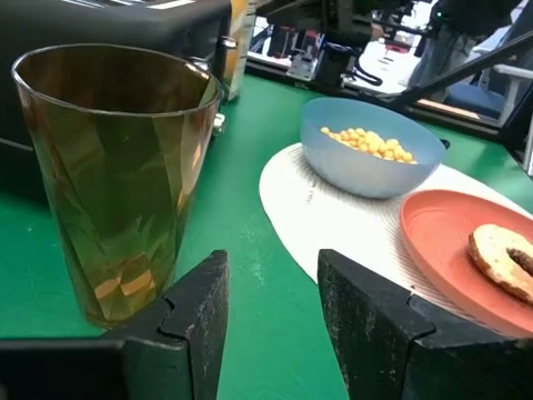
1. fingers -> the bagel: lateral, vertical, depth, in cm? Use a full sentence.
The TCP reaches the bagel after a tool-frame translation of 25.7 cm right, 12.0 cm down and 19.8 cm forward.
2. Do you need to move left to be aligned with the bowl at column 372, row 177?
no
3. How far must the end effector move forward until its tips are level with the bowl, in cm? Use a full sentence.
Depth-wise, along the approach, the bowl lies in front of the fingers by 26.8 cm.
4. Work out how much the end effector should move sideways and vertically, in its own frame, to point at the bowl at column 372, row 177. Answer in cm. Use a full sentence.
The in-plane displacement from the gripper axis to the bowl at column 372, row 177 amounts to 12.7 cm right and 4.7 cm down.
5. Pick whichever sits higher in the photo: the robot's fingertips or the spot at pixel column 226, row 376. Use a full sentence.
In the photo, the robot's fingertips appear higher than the spot at pixel column 226, row 376.
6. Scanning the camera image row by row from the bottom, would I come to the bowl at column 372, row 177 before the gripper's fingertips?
No.
